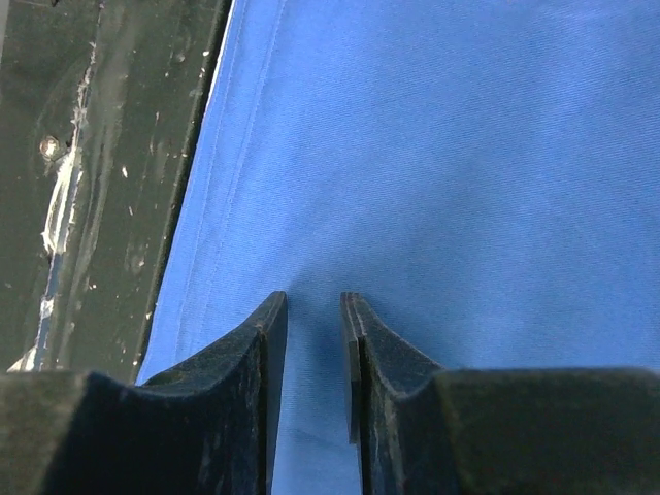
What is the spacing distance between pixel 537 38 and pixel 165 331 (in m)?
0.183

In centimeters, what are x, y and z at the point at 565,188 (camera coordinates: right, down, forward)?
(7.4, -1.9, 12.8)

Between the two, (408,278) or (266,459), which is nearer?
(266,459)

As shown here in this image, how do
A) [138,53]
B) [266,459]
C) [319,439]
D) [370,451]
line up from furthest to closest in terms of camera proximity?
[138,53] → [319,439] → [266,459] → [370,451]

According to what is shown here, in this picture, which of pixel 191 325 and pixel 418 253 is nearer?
pixel 418 253

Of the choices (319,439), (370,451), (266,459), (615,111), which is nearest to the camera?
(370,451)

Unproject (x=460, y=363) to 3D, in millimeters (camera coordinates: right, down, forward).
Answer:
(45, 40, 141)

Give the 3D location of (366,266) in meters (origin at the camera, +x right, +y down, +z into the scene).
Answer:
(0.013, 0.006, 0.150)

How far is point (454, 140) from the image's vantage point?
13.9 cm

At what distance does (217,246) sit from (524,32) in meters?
0.136

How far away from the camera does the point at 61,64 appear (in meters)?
0.199

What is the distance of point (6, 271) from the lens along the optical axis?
21.4 centimetres

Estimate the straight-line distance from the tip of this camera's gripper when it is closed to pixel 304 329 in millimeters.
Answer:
16

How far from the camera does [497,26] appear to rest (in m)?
0.132

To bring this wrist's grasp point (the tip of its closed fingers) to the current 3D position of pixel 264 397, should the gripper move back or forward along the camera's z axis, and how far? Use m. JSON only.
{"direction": "back", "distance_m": 0.056}

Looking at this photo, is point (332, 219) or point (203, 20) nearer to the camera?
point (332, 219)

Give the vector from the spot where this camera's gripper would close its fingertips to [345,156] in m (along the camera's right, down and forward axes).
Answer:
(0.012, -0.053, 0.002)

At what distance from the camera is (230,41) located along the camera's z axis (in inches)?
6.55

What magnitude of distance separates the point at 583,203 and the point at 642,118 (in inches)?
1.15

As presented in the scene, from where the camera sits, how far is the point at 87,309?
198 millimetres

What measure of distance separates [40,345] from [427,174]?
0.211 meters

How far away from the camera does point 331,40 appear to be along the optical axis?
15.0cm

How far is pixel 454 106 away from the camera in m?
0.138

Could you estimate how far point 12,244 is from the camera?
21.2cm

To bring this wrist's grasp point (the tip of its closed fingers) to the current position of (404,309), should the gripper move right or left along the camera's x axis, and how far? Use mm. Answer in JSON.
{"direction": "right", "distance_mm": 33}

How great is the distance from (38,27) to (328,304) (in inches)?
8.00

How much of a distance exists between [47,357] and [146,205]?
0.331 ft
